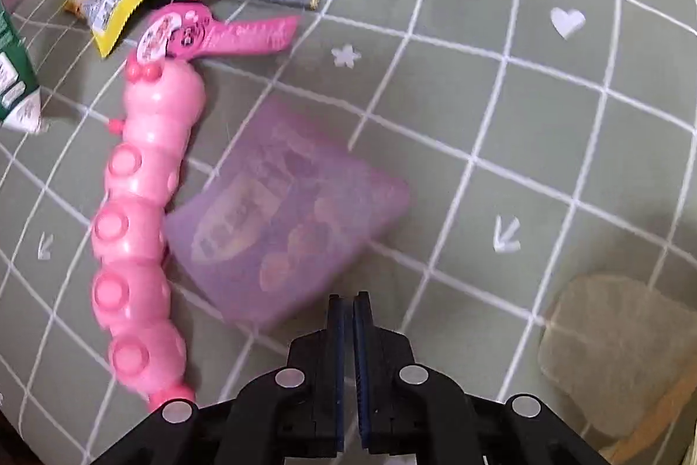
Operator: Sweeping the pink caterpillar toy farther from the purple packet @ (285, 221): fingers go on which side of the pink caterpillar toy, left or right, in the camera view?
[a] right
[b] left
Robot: [a]
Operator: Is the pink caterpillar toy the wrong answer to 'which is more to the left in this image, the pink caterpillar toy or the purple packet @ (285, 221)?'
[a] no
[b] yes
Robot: [a]
